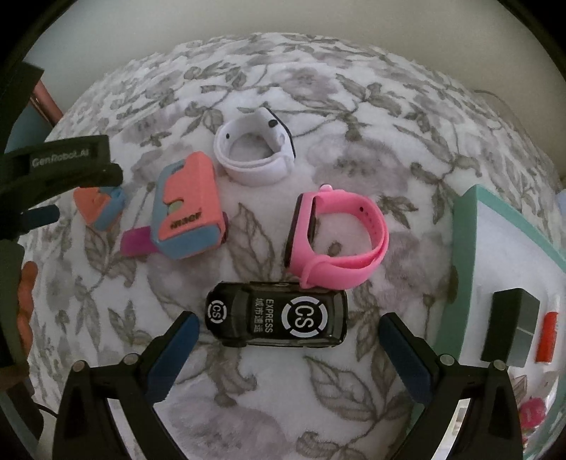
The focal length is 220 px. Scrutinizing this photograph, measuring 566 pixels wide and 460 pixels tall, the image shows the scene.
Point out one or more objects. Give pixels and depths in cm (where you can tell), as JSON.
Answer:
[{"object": "mint tray", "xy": [456, 268], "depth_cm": 10.3}, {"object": "pink watch band", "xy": [336, 241]}, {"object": "black toy car", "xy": [277, 314], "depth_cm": 8.7}, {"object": "red tube", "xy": [546, 335]}, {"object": "black box", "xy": [510, 325]}, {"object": "white band", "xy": [255, 153]}]

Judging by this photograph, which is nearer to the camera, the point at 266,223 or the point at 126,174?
the point at 266,223

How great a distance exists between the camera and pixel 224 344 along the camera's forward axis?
0.331 feet

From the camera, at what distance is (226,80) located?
18.1 centimetres

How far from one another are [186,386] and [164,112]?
0.811ft

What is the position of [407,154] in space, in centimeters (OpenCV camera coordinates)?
(9.3, -7.3, 13.8)

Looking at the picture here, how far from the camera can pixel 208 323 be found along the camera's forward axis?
0.10 meters

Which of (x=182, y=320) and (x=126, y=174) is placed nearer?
(x=182, y=320)

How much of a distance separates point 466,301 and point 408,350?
0.147 feet

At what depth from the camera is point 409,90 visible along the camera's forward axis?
6.64 inches

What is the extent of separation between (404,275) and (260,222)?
0.09 m

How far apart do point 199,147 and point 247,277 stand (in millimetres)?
113

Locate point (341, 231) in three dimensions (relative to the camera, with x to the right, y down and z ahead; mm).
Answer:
(32, -10, 123)

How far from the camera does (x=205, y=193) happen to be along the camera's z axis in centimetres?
10.4

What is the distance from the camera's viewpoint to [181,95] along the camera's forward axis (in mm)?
181

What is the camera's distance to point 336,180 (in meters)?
0.13

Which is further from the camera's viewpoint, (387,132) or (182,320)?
(387,132)

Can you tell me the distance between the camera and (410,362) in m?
0.07
